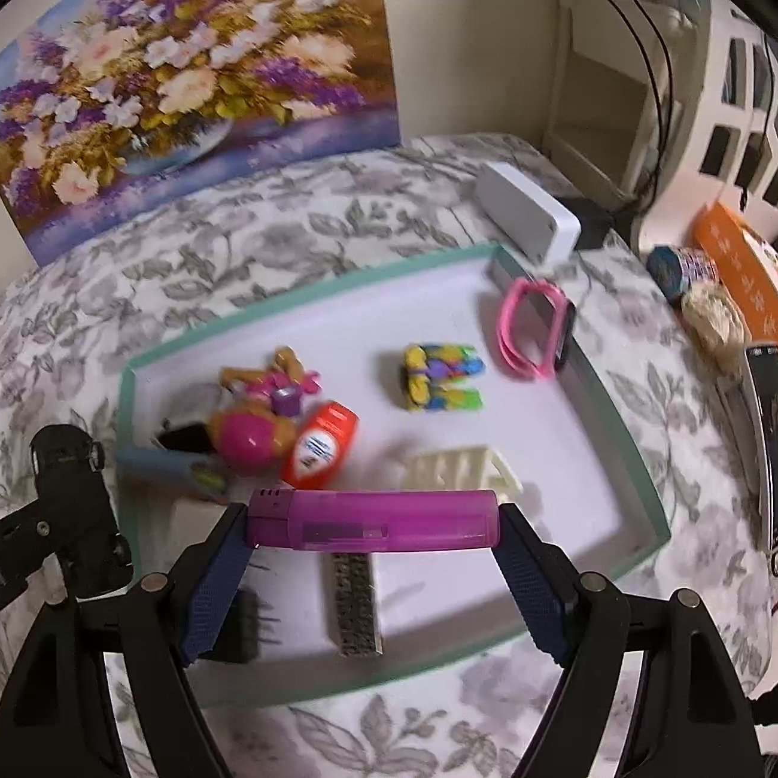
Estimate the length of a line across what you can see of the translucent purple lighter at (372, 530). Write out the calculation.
Physical size ≈ 1.8 cm
Opposite edges: (372, 552), (373, 492)
Size in the image = √((373 − 372)² + (552 − 492)²) = 60 px
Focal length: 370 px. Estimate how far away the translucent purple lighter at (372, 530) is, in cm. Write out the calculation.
Distance from the camera = focal length × physical size / size in the image = 370 × 1.8 / 60 = 11.1 cm
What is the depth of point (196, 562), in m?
0.079
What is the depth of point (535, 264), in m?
0.265
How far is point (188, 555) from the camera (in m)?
0.081
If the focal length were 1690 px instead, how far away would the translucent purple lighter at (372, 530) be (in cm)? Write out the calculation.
Distance from the camera = focal length × physical size / size in the image = 1690 × 1.8 / 60 = 50.7 cm
